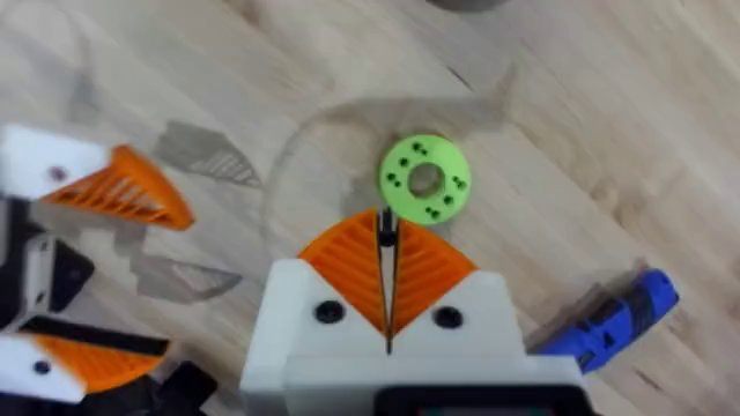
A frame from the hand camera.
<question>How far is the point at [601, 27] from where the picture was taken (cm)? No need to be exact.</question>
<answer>41 centimetres</answer>
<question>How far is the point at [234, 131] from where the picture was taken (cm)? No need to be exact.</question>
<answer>41 centimetres</answer>
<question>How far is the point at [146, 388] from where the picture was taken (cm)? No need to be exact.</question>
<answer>43 centimetres</answer>
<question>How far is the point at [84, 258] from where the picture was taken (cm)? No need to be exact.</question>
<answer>42 centimetres</answer>
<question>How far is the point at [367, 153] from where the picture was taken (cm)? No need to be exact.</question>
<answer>42 centimetres</answer>
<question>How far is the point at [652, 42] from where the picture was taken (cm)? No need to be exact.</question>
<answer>42 centimetres</answer>
